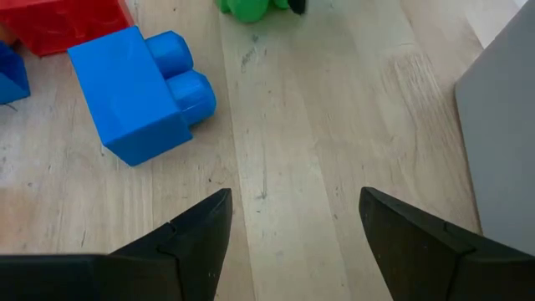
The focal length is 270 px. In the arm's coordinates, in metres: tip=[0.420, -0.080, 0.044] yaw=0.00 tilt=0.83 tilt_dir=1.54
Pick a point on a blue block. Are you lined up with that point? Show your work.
Blue block: pixel (138, 96)
Where the gripper would land if lowered vertically: (286, 220)
Gap right in the image ≈ -0.075 m
Gap up in the image ≈ 0.051 m
Image right, in the arm's axes = (cos(yaw), sin(yaw)) = (cos(0.00), sin(0.00)) = (1.000, 0.000)
Image up, in the arm's axes = (-sin(yaw), cos(yaw)) = (0.000, 1.000)
Move = gap right × image right + gap up × image up = -0.075 × (1.000, 0.000) + 0.051 × (0.000, 1.000) = (-0.075, 0.051) m
New position = tip + move = (0.420, -0.080) + (-0.075, 0.051) = (0.345, -0.029) m
Length of the move = √((-0.075)² + 0.051²) = 0.091 m
Lined up (within 0.02 m)? 0.091 ≥ 0.02, so no
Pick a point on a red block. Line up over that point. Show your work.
Red block: pixel (71, 21)
Where the gripper would land if lowered vertically: (286, 220)
Gap right in the image ≈ -0.131 m
Gap up in the image ≈ 0.111 m
Image right, in the arm's axes = (cos(yaw), sin(yaw)) = (cos(0.00), sin(0.00)) = (1.000, 0.000)
Image up, in the arm's axes = (-sin(yaw), cos(yaw)) = (0.000, 1.000)
Move = gap right × image right + gap up × image up = -0.131 × (1.000, 0.000) + 0.111 × (0.000, 1.000) = (-0.131, 0.111) m
New position = tip + move = (0.420, -0.080) + (-0.131, 0.111) = (0.289, 0.031) m
Length of the move = √((-0.131)² + 0.111²) = 0.172 m
Lined up to begin with (within 0.02 m)? 0.172 ≥ 0.02, so no
